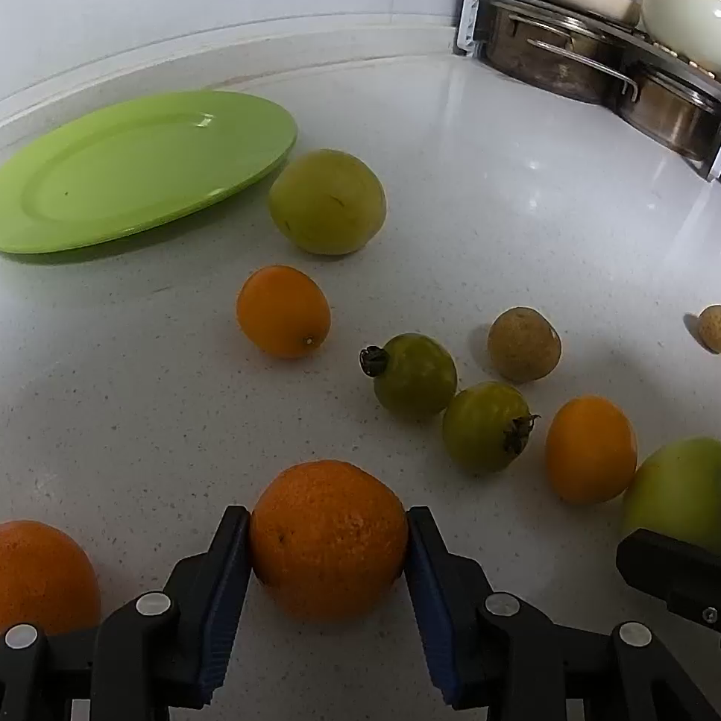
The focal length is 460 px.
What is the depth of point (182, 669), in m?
0.066
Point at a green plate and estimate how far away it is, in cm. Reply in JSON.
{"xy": [130, 167], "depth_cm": 25.6}
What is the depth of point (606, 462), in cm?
12.1
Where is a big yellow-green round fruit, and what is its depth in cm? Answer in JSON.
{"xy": [325, 200], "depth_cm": 17.3}
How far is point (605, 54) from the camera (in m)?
0.379
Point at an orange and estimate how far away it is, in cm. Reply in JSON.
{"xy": [325, 527], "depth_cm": 9.9}
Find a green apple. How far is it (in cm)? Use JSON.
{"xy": [690, 493], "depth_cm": 9.6}
